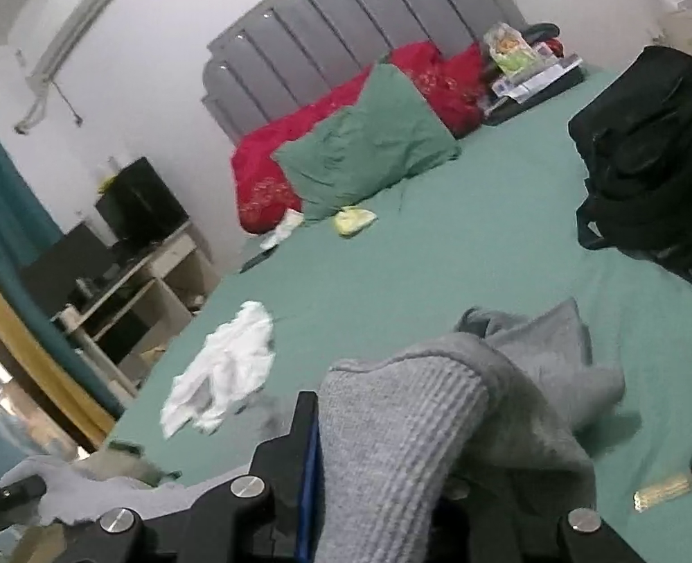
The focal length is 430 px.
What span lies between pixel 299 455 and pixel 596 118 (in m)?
0.593

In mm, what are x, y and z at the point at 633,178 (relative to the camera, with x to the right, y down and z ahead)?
(293, -110, 362)

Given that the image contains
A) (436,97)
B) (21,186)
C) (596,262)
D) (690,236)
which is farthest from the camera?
(21,186)

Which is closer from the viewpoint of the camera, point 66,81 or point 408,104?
point 408,104

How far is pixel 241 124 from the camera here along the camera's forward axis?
1846 mm

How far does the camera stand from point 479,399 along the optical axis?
0.259 ft

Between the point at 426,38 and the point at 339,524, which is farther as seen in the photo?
the point at 426,38

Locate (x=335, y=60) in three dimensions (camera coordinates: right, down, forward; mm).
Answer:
(-44, -915, 1623)

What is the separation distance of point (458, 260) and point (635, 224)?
273mm

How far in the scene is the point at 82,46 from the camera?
1.764m

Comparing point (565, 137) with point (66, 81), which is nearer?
point (565, 137)

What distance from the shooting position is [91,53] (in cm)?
177.9

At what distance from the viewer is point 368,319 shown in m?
0.621

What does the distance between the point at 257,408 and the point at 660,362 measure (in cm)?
50.9

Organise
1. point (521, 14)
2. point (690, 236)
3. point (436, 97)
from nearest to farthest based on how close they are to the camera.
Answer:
point (690, 236) → point (436, 97) → point (521, 14)

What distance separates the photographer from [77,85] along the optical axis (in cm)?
188.7

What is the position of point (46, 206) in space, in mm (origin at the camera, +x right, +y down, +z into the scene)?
(-1647, -434, 1940)

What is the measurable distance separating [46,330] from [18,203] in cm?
76.0

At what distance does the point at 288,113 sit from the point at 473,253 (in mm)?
1442

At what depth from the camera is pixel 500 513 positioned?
0.222 ft

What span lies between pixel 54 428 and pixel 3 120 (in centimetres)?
173.6

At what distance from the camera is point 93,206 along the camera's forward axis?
2.163 m

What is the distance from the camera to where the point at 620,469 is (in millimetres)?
220
